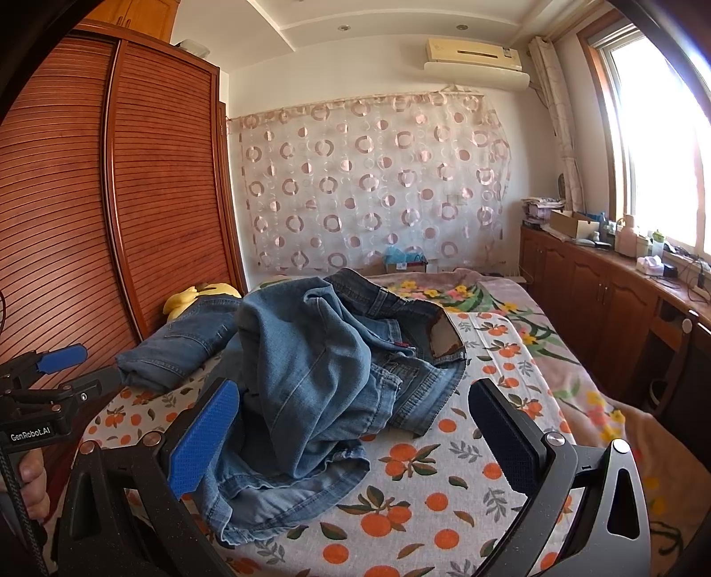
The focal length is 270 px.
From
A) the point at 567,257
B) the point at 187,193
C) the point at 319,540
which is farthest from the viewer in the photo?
the point at 567,257

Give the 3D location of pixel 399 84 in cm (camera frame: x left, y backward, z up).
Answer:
(-35.0, -159.4, 166.0)

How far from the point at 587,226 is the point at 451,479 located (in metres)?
1.79

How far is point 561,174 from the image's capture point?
1.59 meters

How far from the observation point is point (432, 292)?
1283 mm

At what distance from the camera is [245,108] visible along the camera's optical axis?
1.75m

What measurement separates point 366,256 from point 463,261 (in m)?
0.76

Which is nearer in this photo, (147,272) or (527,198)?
(147,272)

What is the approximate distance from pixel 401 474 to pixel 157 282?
942 millimetres

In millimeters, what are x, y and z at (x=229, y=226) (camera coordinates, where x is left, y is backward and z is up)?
(602, -1237, 386)

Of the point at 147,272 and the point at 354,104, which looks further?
the point at 354,104

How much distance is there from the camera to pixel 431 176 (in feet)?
6.10

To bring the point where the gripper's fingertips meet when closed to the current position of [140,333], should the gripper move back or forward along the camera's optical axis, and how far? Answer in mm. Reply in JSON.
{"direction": "forward", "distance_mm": 556}

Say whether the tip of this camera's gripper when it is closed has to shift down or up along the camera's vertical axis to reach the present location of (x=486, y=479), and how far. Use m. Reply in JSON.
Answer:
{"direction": "down", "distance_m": 0.084}

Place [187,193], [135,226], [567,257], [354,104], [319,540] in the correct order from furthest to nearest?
[354,104] → [567,257] → [187,193] → [135,226] → [319,540]

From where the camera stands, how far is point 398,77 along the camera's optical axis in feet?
5.15

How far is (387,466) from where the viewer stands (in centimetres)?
17.0

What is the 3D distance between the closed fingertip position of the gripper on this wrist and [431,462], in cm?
10.2

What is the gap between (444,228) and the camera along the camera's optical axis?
78.34 inches

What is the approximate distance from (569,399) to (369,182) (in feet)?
6.14

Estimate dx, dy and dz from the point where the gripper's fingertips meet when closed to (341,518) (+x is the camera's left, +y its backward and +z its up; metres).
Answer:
(0.008, -0.001, -0.089)

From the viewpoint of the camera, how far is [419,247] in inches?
81.93

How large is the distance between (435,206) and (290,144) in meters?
1.21

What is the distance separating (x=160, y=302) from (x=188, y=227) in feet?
1.09

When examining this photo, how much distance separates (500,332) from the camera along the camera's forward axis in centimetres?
36.2

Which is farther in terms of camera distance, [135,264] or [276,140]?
[276,140]

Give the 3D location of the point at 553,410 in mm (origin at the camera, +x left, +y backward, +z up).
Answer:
(-199, -210, -104)
